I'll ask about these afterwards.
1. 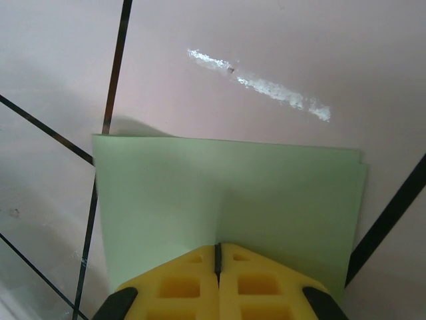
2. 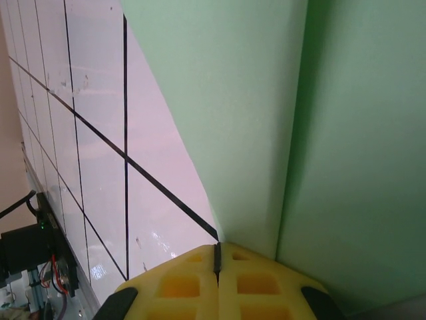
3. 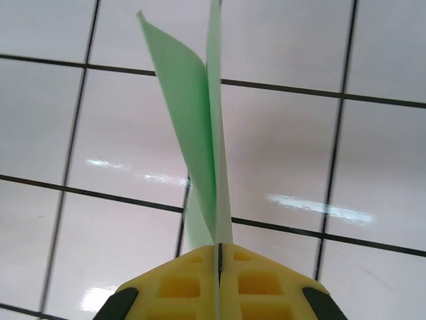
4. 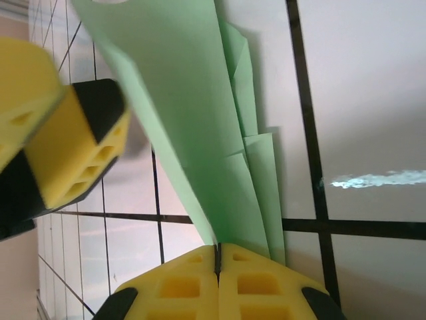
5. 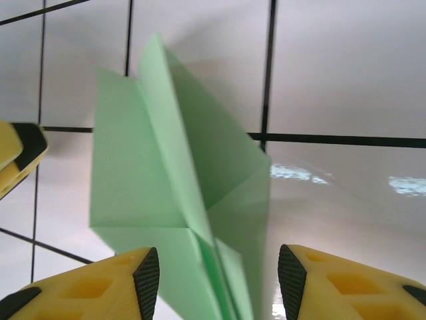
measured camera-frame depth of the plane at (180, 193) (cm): 15.7
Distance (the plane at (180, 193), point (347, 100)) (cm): 10.1
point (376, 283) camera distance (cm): 6.3
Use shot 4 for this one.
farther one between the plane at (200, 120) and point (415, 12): plane at (200, 120)
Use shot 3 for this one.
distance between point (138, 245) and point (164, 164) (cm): 6.5
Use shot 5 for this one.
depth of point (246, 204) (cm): 14.3
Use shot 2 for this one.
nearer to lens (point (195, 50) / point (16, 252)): point (195, 50)
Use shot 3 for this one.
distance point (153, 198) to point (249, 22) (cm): 15.2
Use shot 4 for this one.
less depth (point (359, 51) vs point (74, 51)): point (359, 51)
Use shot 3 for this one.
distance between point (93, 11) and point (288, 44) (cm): 15.9
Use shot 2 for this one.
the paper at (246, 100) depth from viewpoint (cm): 7.4
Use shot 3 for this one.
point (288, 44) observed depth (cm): 19.4
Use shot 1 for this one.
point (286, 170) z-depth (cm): 7.7
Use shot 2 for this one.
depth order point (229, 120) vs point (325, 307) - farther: point (229, 120)
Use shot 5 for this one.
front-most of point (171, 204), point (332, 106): point (332, 106)
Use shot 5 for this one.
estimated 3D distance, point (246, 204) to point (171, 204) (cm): 4.7
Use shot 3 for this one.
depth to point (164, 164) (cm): 20.0
